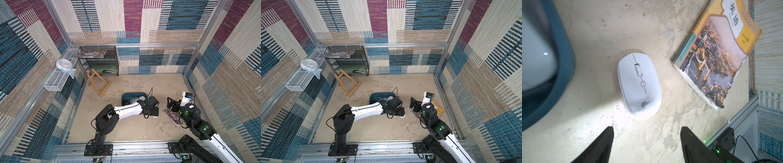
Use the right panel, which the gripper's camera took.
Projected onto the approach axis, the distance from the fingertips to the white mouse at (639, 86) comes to 4.5cm.
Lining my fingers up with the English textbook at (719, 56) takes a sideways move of 16.8cm to the right.
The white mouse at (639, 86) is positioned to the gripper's left.
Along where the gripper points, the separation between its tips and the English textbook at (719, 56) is 15.0cm.
